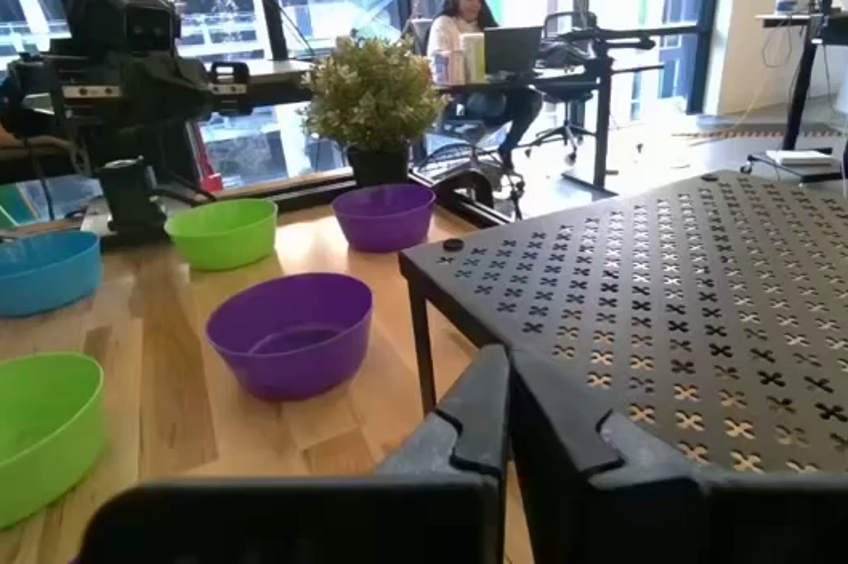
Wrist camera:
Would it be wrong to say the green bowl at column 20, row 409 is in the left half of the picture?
no
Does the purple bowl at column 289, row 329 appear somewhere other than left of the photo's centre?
no
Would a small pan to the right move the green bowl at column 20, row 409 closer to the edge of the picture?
yes
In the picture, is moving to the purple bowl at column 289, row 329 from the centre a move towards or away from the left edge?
towards
